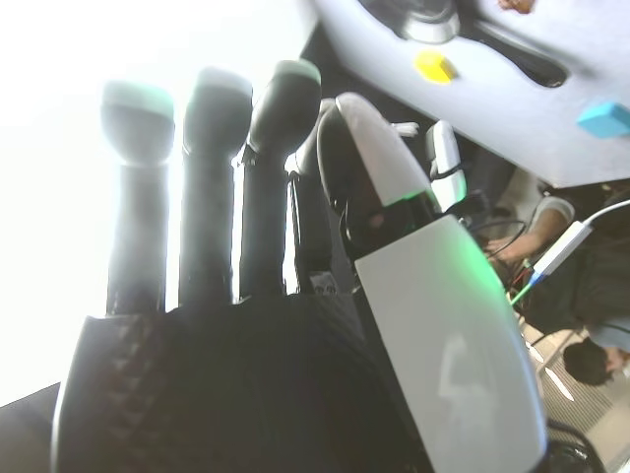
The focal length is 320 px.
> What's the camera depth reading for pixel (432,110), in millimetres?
685
